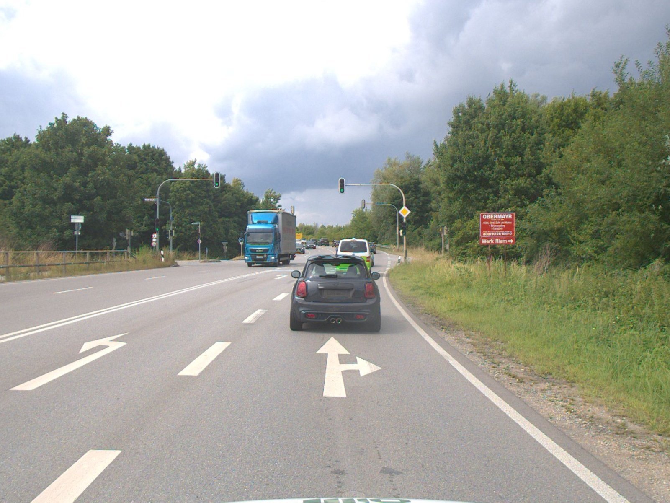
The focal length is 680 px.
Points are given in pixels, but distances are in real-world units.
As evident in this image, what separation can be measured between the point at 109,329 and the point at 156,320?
5.00 feet

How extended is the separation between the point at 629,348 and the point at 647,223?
989cm

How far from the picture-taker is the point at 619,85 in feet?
65.3

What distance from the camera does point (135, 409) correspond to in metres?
6.47

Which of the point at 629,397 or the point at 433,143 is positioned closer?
the point at 629,397

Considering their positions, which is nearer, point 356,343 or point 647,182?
point 356,343

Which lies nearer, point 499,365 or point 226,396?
point 226,396

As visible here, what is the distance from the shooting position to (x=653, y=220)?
1823cm

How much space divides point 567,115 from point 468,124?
22.9 ft

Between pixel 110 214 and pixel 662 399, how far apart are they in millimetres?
45647

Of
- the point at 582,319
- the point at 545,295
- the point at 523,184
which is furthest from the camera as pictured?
the point at 523,184

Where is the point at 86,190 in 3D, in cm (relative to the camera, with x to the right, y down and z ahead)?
(-1697, -397, 4582)

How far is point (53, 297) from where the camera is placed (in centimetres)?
1972

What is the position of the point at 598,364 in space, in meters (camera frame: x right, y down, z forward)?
(3.46, 1.41, 8.96)

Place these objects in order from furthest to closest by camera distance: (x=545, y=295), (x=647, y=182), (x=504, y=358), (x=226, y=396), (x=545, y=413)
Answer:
(x=647, y=182), (x=545, y=295), (x=504, y=358), (x=226, y=396), (x=545, y=413)

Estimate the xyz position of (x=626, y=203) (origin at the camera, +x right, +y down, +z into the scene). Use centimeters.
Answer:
(802, -126, 1880)

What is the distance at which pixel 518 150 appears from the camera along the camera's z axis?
40.1 meters

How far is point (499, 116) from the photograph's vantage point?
41102 millimetres

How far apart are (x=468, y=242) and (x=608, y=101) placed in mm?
19883

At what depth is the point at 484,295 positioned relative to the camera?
62.7 ft

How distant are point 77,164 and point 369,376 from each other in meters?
48.0

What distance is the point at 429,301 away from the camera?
19510 mm

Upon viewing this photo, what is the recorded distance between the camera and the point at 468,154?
135 feet
